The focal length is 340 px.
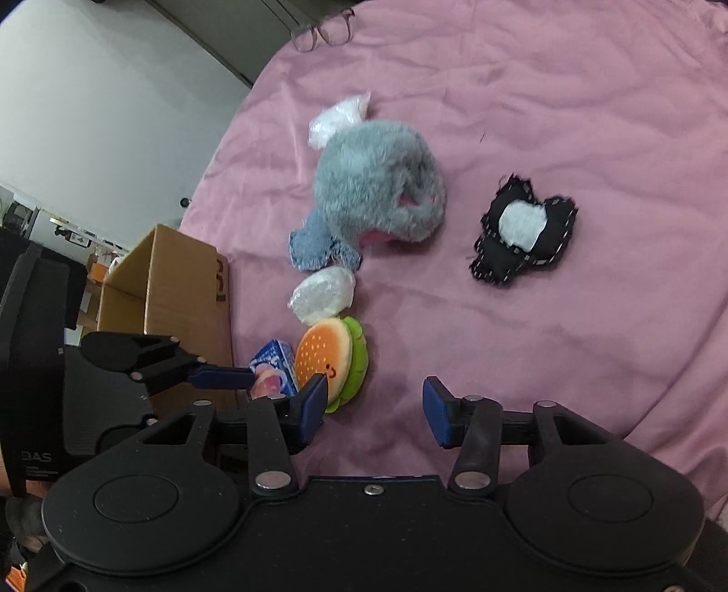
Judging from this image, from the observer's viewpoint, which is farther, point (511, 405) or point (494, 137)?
point (494, 137)

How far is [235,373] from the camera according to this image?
238mm

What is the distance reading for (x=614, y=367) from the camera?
14.4 cm

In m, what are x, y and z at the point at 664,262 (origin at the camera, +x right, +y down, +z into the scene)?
(0.166, -0.022, 0.141)

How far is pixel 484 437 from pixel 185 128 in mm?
1606

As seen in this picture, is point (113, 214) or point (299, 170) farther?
point (113, 214)

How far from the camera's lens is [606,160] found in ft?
0.569

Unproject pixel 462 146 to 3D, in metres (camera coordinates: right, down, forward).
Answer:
(0.069, -0.119, 0.239)

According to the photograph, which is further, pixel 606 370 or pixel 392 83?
pixel 392 83

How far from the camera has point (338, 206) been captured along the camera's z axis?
193 mm

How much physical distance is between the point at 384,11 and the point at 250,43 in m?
1.136

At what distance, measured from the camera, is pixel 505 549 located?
39mm

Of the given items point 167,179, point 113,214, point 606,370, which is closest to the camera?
point 606,370

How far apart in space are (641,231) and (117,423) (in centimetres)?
30.8

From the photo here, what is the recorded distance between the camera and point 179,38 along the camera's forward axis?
978mm

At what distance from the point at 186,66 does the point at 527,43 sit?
4.965ft

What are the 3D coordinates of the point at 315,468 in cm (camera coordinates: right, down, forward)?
(-4.3, 12.4, 22.8)

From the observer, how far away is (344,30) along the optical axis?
38.0cm

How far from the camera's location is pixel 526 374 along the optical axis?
0.558 feet

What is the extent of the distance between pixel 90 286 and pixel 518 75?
2640 millimetres

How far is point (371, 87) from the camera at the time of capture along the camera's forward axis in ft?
1.045

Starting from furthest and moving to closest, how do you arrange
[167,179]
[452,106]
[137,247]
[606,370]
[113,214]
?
1. [167,179]
2. [113,214]
3. [137,247]
4. [452,106]
5. [606,370]

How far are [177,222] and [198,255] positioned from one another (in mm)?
1075
